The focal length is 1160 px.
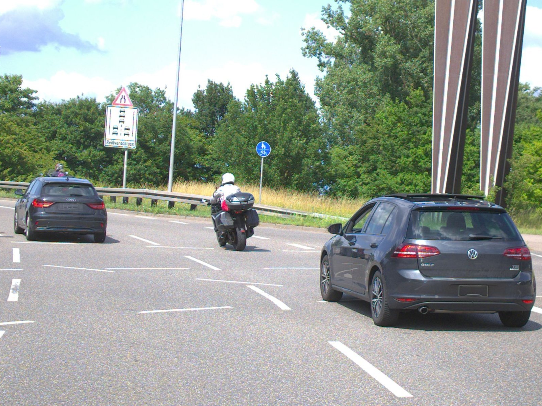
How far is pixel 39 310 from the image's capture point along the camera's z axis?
43.3ft

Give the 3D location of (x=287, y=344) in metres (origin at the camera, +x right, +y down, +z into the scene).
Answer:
(0.16, 1.38, 11.34)

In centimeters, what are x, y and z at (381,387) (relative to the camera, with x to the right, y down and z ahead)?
(87, 144, 913)

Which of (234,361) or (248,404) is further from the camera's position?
(234,361)

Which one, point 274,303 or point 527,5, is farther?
point 527,5

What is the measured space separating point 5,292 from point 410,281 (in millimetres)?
5689

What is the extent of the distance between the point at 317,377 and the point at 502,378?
1.60 m

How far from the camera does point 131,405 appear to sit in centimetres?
795

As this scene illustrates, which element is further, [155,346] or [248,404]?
[155,346]

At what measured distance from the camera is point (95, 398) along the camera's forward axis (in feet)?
27.1

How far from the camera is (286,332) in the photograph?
12.2m

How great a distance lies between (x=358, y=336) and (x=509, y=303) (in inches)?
63.3

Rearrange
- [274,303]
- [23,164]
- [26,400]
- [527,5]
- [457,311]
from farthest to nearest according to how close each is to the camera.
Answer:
[23,164] → [527,5] → [274,303] → [457,311] → [26,400]

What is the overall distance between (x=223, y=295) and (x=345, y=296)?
1915mm

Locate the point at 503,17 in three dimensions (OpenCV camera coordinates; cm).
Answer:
(912, -724, 4551)

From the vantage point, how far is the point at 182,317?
1314 centimetres

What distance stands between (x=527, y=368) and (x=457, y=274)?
1.77 metres

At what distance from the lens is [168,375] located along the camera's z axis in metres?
9.14

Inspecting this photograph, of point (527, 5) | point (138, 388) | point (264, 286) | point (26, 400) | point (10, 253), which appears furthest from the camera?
point (527, 5)

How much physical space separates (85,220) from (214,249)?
280 cm

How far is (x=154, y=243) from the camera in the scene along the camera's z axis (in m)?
26.0

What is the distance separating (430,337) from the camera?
1211 cm

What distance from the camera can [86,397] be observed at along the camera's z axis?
830cm
